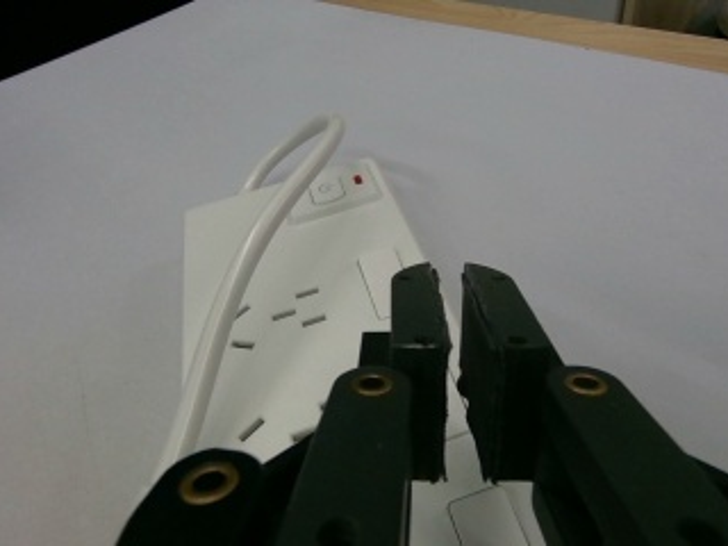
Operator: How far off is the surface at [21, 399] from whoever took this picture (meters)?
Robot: Looking through the camera, the surface at [21, 399] is about 0.191 meters away.
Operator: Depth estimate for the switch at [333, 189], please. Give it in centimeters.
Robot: The switch at [333, 189] sits 20.1 centimeters from the camera.
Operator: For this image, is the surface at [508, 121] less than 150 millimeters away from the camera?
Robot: no
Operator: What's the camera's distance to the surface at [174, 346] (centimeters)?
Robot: Looking through the camera, the surface at [174, 346] is about 19.5 centimeters away.
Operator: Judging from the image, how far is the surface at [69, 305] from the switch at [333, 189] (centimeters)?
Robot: Between the surface at [69, 305] and the switch at [333, 189], the distance is 12.6 centimeters.
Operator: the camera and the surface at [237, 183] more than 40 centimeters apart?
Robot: no
